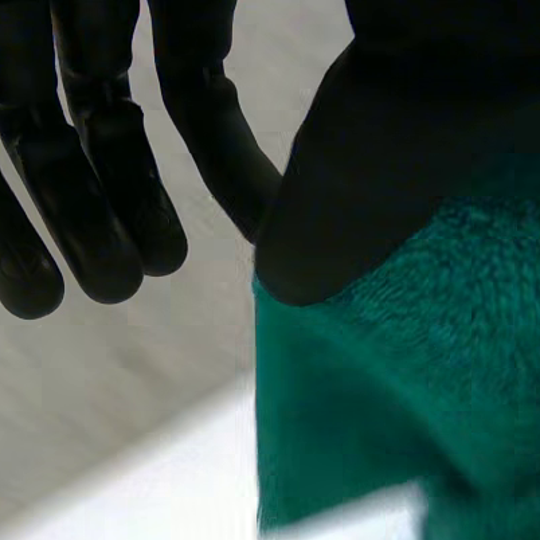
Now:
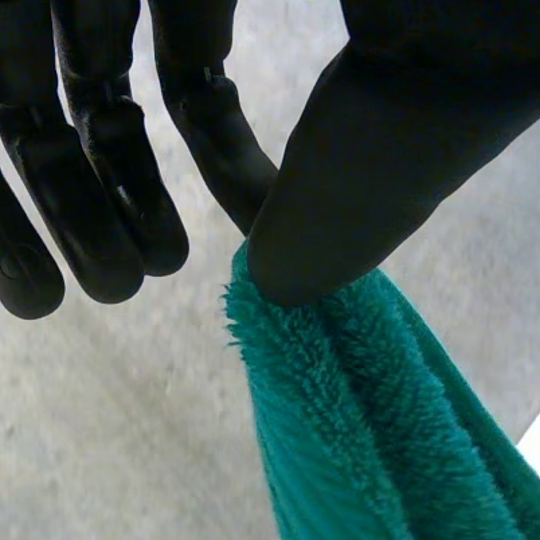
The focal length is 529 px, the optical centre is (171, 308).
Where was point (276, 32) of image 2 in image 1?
out of view
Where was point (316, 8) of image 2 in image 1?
out of view
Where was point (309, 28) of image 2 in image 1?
out of view
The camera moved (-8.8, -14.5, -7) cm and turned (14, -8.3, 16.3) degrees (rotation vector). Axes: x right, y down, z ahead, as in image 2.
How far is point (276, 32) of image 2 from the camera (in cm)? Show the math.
Match in image 1: out of view, so can't triangulate
Depth by eye ≈ 96.4 cm
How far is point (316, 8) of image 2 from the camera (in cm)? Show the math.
Match in image 1: out of view, so can't triangulate
Depth by eye ≈ 100.5 cm
